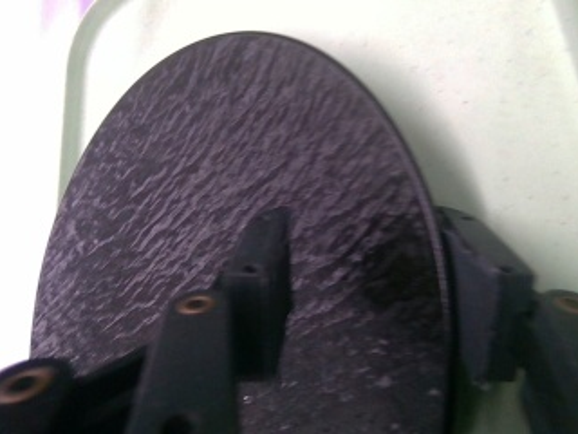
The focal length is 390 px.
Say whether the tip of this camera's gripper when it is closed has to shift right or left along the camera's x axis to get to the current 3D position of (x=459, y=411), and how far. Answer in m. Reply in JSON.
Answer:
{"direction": "right", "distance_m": 0.018}

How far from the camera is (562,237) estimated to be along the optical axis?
9.0 cm

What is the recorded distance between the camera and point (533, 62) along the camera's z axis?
10.0cm

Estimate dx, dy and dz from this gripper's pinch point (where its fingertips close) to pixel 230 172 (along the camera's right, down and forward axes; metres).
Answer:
(-0.040, -0.023, 0.028)

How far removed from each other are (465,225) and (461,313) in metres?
0.019

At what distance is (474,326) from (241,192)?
86 mm

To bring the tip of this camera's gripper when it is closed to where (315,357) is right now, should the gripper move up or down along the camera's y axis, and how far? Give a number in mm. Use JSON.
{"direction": "down", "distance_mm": 28}

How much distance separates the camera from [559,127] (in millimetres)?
94

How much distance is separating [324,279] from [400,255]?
2.1 centimetres

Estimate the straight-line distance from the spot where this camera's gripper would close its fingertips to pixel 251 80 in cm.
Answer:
6.9

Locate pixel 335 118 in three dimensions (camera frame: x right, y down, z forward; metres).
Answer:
(0.013, -0.028, 0.110)

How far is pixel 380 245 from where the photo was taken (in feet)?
0.306

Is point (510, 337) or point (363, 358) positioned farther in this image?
point (363, 358)

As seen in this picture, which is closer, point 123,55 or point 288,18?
point 288,18

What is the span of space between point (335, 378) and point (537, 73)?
3.76 inches

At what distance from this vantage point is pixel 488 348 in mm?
67

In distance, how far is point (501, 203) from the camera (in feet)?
0.328

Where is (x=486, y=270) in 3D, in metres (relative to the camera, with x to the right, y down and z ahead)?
(0.035, 0.009, 0.067)

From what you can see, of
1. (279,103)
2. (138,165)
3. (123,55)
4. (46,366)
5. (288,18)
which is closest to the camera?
(46,366)

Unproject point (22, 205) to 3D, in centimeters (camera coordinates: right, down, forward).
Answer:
(-20.5, -0.9, 31.9)

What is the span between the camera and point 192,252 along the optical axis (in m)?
0.150

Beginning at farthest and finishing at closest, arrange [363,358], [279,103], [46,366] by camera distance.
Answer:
[279,103]
[363,358]
[46,366]

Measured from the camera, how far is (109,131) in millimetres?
200

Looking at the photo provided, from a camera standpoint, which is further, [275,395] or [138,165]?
[138,165]

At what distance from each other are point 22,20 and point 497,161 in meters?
0.455

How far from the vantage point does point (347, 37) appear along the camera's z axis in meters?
0.140
